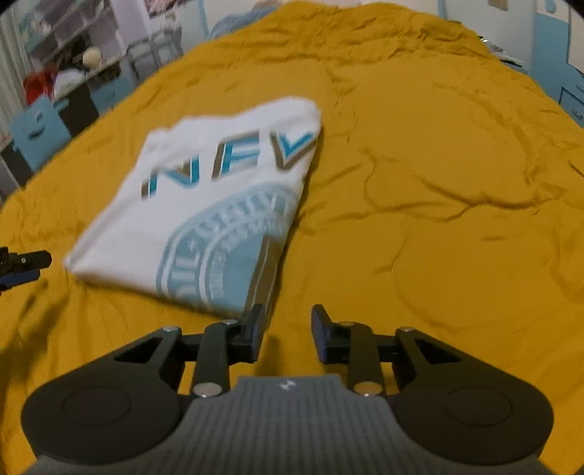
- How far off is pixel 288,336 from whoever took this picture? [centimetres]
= 17.8
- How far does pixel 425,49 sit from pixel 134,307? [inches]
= 44.1
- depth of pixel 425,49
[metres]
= 0.712
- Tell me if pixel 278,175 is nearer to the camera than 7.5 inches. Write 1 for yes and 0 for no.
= 0
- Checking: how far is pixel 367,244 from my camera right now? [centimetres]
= 21.9
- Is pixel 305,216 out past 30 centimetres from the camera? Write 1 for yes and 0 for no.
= 0
